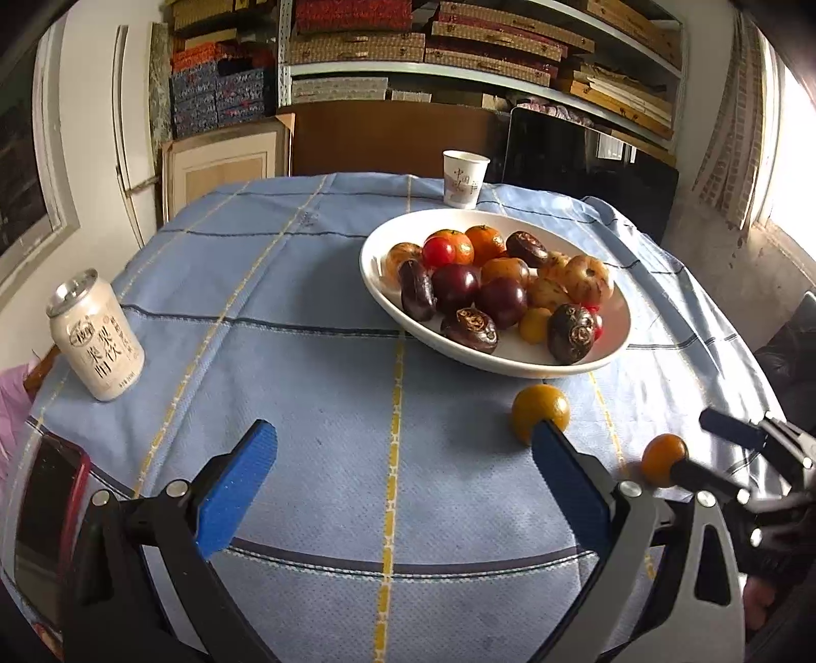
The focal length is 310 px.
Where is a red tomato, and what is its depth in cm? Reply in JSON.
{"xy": [437, 252], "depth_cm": 25.6}
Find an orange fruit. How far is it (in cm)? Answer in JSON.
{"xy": [536, 404], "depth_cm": 16.7}
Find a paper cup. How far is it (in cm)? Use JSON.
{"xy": [463, 169], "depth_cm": 41.3}
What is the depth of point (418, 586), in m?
0.12
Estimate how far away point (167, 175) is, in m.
0.97
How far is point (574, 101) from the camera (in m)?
0.94
